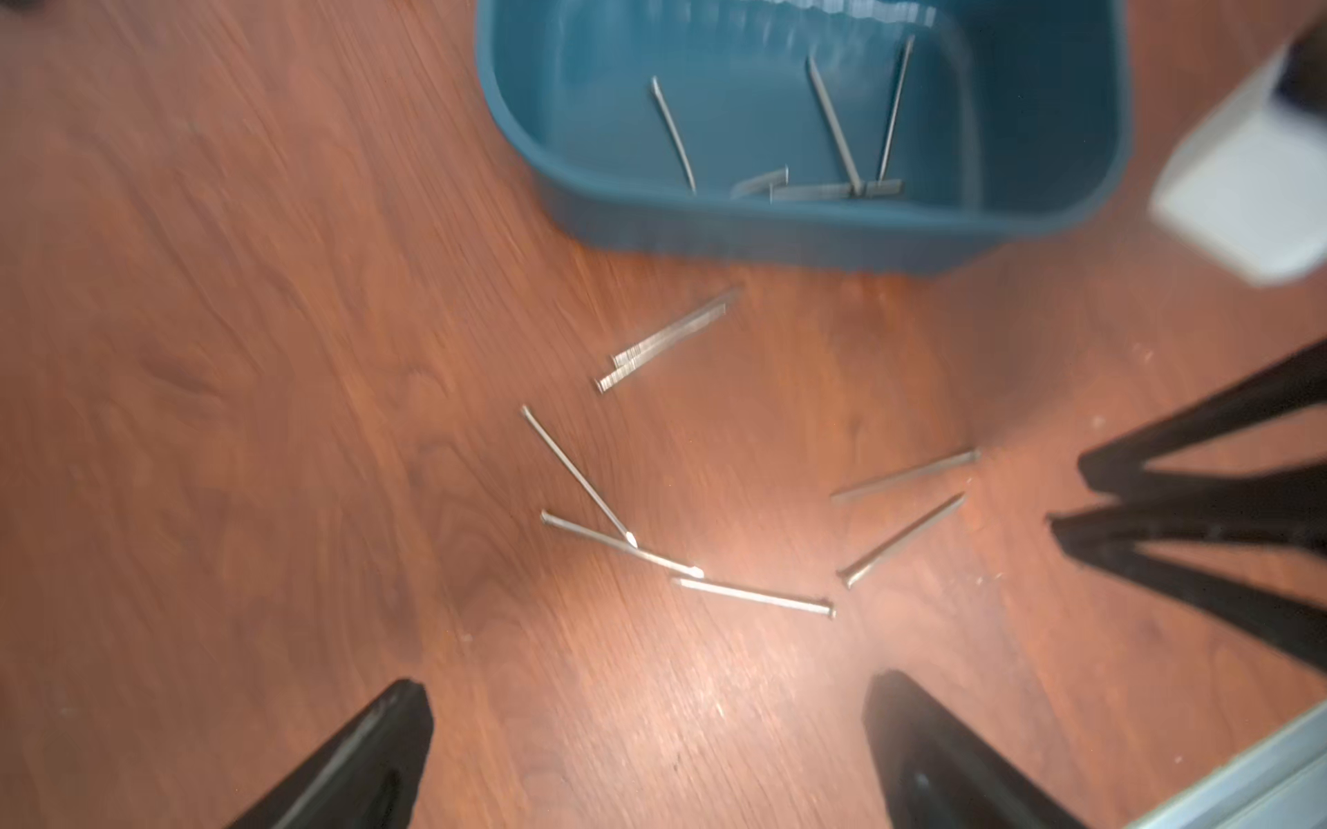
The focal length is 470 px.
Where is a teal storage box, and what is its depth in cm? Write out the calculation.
Location: (789, 236)
Opposite edges: (505, 136), (1130, 136)
Span in pixels = 1130 - 505 = 625 px
Physical span ~ 23.0 cm
Distance = focal length * physical span / span in pixels = 470 * 23.0 / 625 = 17.3 cm
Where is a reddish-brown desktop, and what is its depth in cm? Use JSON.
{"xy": [215, 358], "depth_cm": 20.1}
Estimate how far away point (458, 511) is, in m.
0.203
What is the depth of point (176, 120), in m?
0.212
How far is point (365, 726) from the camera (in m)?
0.077
